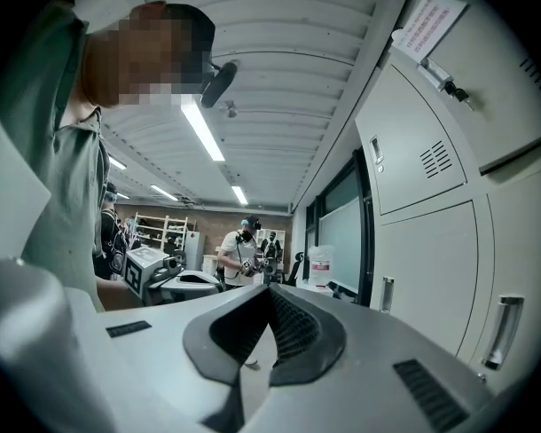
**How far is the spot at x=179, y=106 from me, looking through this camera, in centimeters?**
98.6 centimeters

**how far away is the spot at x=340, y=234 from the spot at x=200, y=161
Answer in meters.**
3.047 meters

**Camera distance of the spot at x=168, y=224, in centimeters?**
444.8 centimeters

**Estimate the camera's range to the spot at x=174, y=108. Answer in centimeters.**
129.5 centimeters

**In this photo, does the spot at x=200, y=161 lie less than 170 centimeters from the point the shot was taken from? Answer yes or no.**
no

